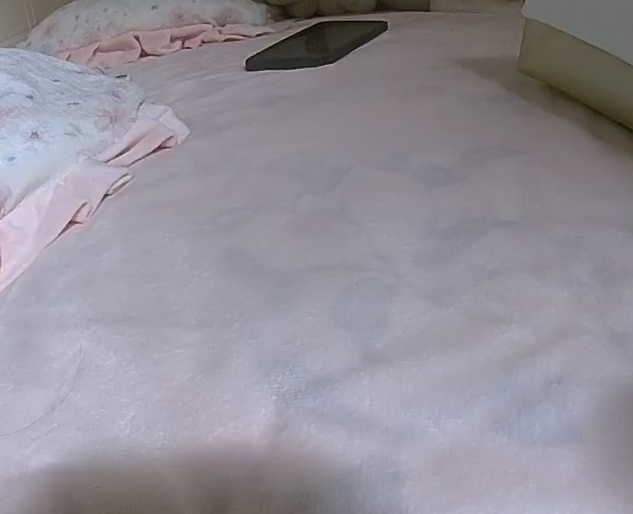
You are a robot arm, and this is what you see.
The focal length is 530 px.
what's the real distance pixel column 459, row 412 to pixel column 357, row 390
2.7 centimetres
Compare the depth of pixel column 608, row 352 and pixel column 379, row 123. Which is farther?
pixel column 379, row 123
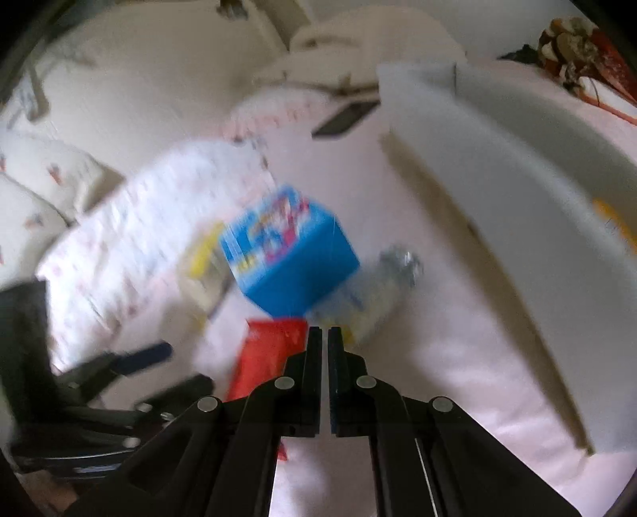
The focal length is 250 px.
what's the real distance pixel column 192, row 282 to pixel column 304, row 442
22.5 centimetres
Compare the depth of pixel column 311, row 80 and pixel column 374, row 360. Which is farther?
pixel column 311, row 80
